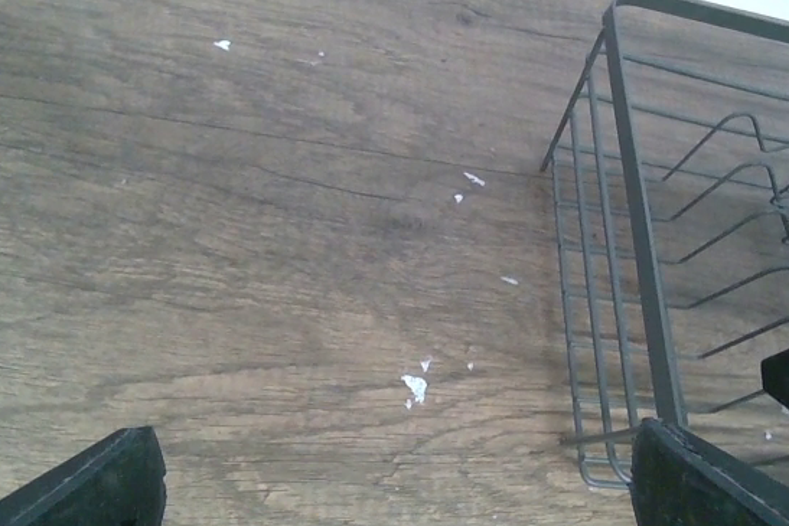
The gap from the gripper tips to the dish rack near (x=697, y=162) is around 40 cm.
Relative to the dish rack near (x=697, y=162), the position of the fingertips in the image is lower.
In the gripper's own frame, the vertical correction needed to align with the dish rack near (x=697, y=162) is 4 cm down.
